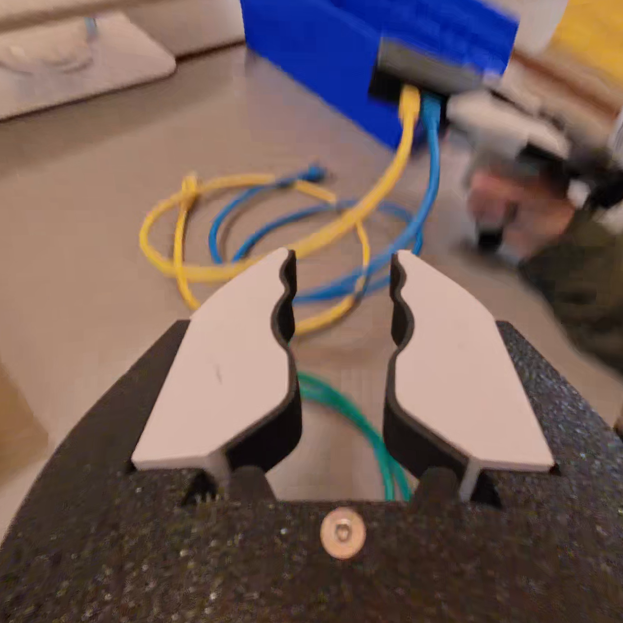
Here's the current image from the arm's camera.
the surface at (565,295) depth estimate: 29.1cm.
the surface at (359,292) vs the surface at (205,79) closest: The surface at (359,292).
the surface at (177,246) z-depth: 30.0cm.
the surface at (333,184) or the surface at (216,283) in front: The surface at (216,283).
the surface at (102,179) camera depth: 33.7cm.
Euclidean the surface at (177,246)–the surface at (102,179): 11.1cm.
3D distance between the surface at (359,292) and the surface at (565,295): 17.8cm.
